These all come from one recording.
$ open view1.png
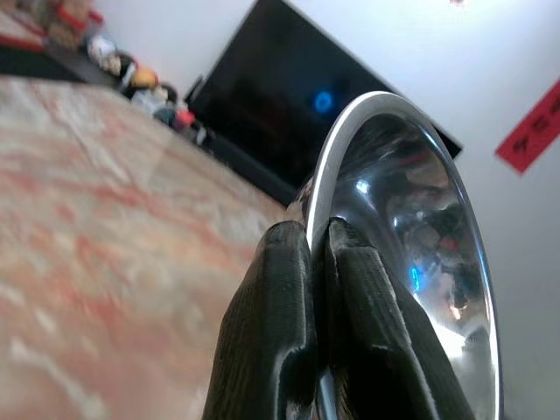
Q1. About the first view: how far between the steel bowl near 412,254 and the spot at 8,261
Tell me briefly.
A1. approx 29.8 cm

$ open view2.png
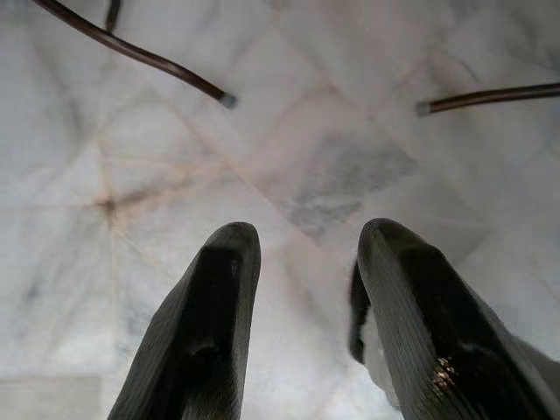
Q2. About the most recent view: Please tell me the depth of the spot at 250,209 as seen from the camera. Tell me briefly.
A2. Looks like 67.3 cm.

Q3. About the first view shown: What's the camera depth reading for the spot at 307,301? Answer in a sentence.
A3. It's 6.2 cm away.

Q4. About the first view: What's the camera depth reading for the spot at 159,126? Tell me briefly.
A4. Maybe 82.1 cm.

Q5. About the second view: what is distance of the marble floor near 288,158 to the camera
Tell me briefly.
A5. Approximately 68.4 cm.

